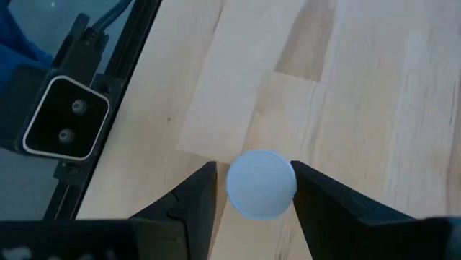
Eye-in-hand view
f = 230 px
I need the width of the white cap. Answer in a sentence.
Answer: I'd estimate 2.7 centimetres.
